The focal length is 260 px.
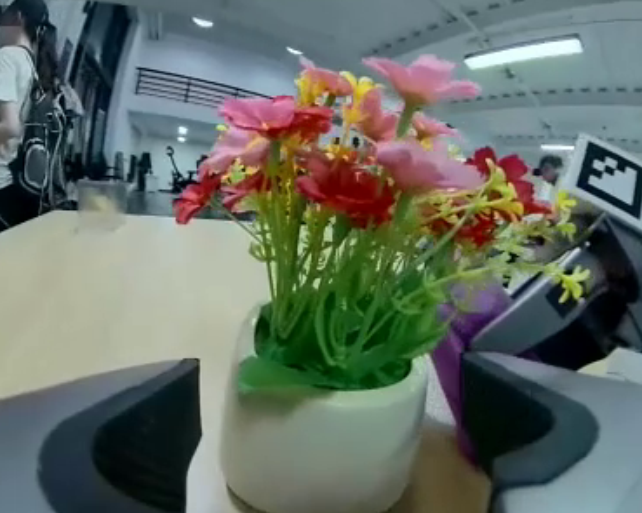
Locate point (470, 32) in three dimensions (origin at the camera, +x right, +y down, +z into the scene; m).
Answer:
(1.503, -2.264, 1.875)

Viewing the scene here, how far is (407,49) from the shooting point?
8.319 ft

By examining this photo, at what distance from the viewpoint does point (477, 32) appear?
181.8 centimetres

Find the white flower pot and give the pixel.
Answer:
[310, 470]

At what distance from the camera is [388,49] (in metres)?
2.766

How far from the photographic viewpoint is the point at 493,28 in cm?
171.4

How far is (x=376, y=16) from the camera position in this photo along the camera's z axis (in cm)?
220.2

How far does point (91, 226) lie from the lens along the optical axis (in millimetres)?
495

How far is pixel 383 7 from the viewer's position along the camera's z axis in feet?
6.686

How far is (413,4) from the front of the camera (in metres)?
1.886

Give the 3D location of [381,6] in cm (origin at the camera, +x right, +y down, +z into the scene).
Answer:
(60.9, -261.7, 201.2)
